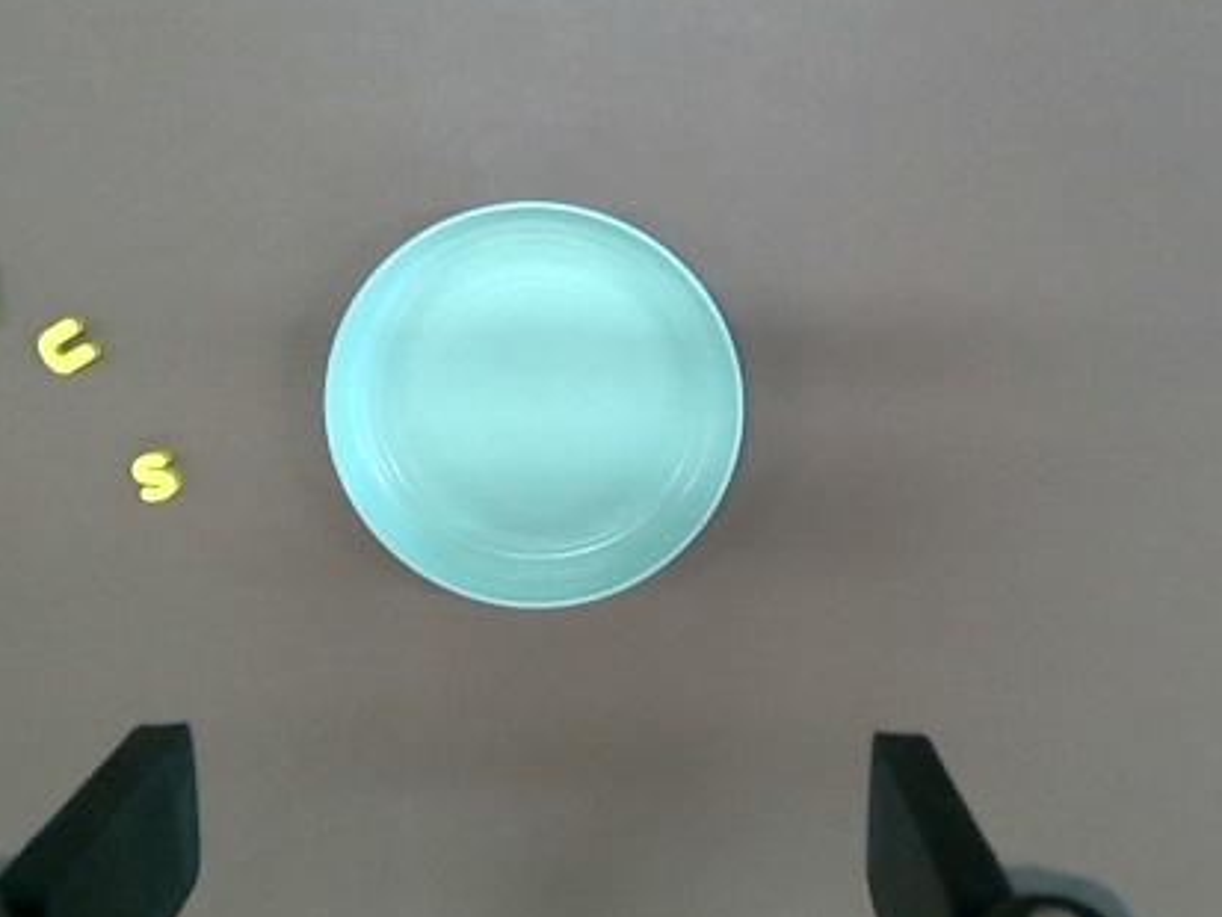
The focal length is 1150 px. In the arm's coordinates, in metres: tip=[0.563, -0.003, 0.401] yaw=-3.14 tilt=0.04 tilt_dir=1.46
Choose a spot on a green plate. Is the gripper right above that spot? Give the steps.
Green plate: at (537, 403)
Where the gripper would land: (593, 343)
Gap right in the picture ≈ -0.028 m
Gap up in the picture ≈ -0.030 m
Picture right, in the arm's axes = (cos(yaw), sin(yaw)) = (cos(-3.14), sin(-3.14)) = (-1.000, -0.002)
Picture up, in the arm's axes = (-sin(yaw), cos(yaw)) = (0.002, -1.000)
Move = gap right × picture right + gap up × picture up = -0.028 × (-1.000, -0.002) + (-0.030) × (0.002, -1.000) = (0.028, 0.030) m
Target = tip + move = (0.563, -0.003) + (0.028, 0.030) = (0.591, 0.027) m
Length of the move = √(0.028² + 0.030²) = 0.041 m
Lined up (within 0.02 m)? 0.041 ≥ 0.02, so no
